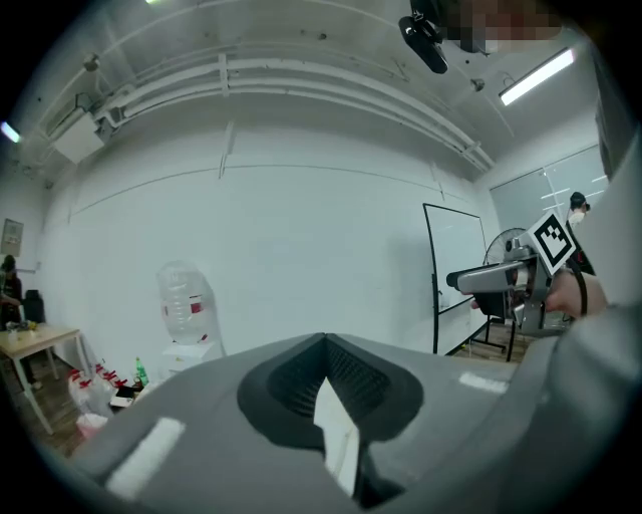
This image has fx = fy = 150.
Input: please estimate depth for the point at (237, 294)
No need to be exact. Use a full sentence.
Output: Along the camera's viewing axis, the point at (237, 294) is 941 mm out.
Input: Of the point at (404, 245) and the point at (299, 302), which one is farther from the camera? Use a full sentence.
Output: Comparing the point at (404, 245) and the point at (299, 302), the more distant object is the point at (404, 245).
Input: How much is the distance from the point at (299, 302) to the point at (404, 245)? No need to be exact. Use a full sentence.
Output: The estimated distance from the point at (404, 245) to the point at (299, 302) is 1063 mm.
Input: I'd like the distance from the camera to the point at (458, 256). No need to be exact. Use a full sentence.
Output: The estimated depth of the point at (458, 256) from the camera is 1083 mm.
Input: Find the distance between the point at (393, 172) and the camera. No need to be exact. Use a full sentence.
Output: The camera is separated from the point at (393, 172) by 1400 mm.
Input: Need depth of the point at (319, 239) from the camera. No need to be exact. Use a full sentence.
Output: The z-distance from the camera to the point at (319, 239) is 1118 mm.
